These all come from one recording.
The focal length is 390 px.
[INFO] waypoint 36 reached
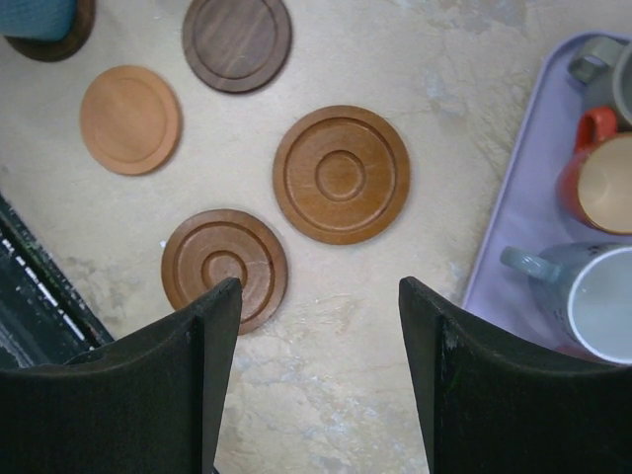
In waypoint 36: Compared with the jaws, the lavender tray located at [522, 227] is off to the right.
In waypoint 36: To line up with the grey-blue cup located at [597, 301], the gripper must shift right.
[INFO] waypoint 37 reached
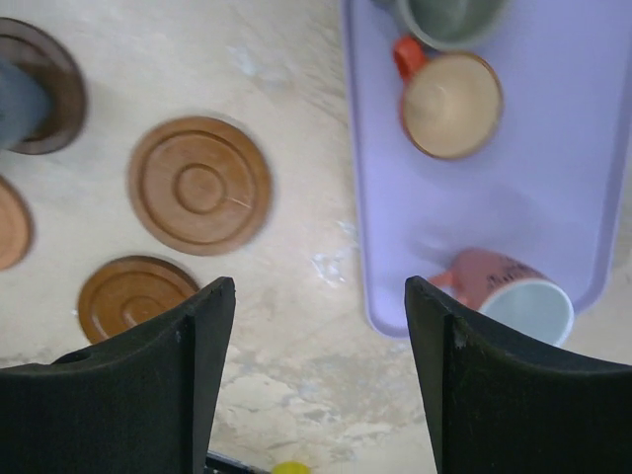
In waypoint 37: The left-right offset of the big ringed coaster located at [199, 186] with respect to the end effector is 9.5 cm left.
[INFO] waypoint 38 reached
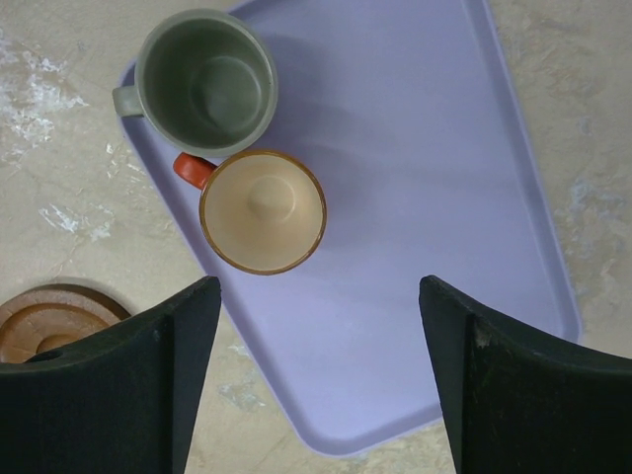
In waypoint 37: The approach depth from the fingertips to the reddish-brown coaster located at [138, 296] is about 9.1 cm.
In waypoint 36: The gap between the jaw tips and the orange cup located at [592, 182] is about 22.0 cm.
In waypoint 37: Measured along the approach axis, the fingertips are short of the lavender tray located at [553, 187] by 15.7 cm.
